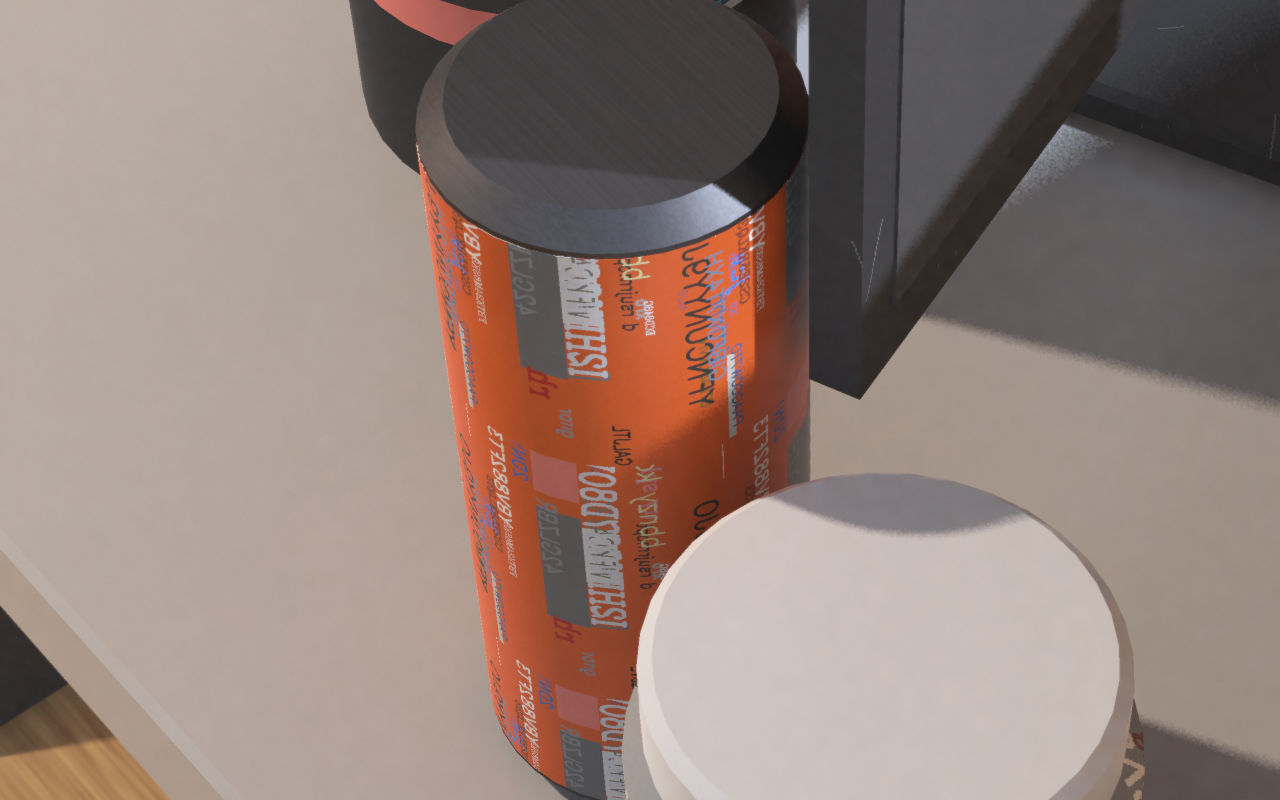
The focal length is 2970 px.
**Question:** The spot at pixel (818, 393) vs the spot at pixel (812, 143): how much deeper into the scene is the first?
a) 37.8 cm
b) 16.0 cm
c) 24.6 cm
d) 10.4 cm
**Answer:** b

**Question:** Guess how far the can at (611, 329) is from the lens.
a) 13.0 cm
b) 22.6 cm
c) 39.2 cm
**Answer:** c

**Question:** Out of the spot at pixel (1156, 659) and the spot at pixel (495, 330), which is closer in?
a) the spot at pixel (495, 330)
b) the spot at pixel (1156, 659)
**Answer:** a

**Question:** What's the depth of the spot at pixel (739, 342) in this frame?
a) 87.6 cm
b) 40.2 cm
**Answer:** b

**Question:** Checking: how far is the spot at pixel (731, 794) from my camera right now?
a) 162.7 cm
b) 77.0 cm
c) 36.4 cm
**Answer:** c

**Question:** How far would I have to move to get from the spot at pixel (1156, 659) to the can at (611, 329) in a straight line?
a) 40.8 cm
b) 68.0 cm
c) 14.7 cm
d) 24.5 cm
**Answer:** c

